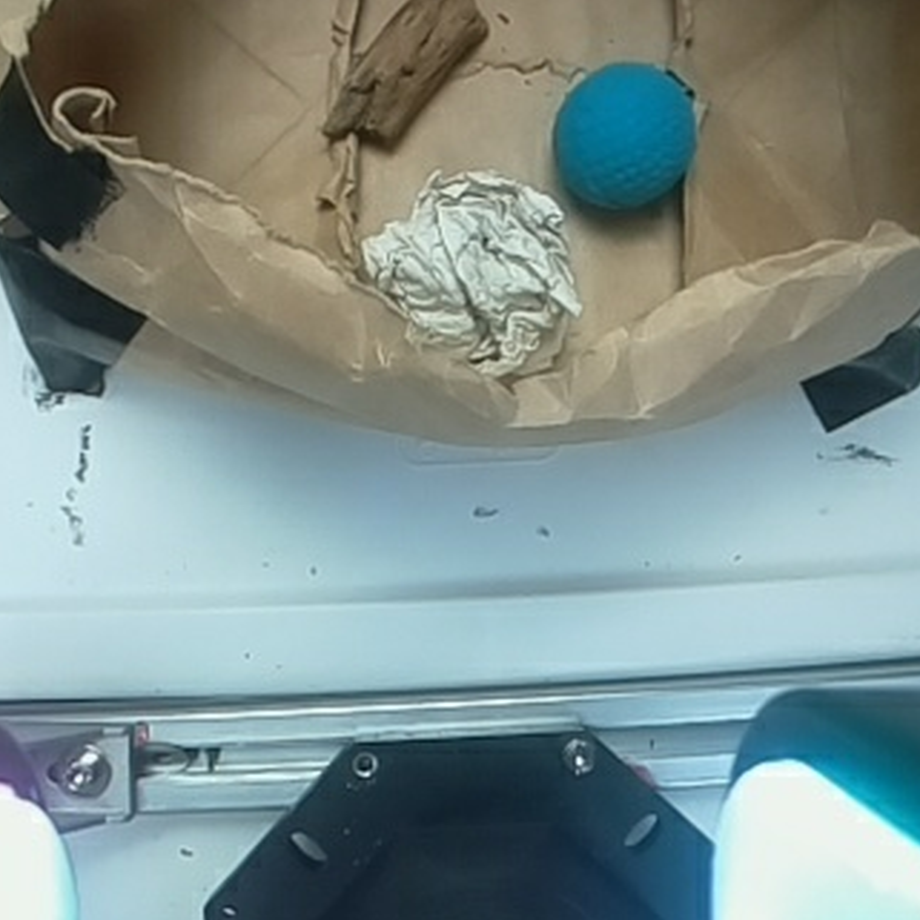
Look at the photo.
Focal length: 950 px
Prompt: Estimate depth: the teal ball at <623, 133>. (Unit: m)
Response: 0.263 m

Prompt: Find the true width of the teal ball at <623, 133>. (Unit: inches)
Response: 1.5 in

